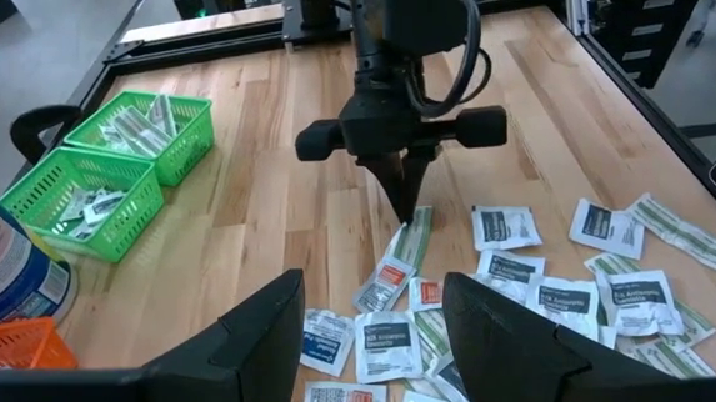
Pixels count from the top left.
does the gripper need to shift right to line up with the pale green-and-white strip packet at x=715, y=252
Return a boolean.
True

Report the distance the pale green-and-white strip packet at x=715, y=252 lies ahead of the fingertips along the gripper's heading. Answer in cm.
20.7

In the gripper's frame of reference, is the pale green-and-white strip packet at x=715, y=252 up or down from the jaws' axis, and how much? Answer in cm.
8.0 down

